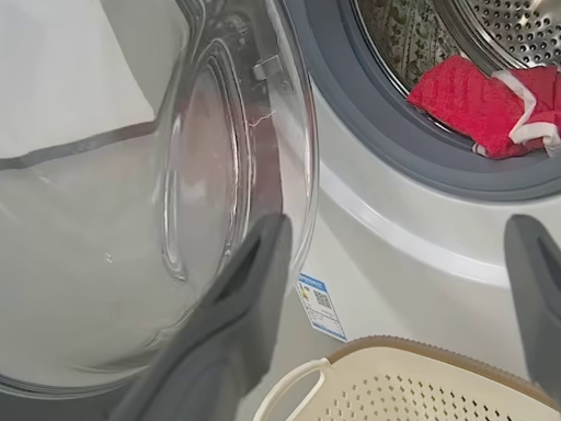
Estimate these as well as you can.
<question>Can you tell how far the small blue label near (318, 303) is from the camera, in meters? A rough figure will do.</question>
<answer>~0.68 m</answer>
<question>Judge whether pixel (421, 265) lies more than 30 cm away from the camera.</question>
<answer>yes</answer>
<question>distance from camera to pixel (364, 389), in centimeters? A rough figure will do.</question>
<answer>~55 cm</answer>
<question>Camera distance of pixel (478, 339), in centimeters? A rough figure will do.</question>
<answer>~50 cm</answer>
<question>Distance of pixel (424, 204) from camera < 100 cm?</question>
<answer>yes</answer>
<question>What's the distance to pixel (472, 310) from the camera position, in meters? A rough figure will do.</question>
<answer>~0.48 m</answer>
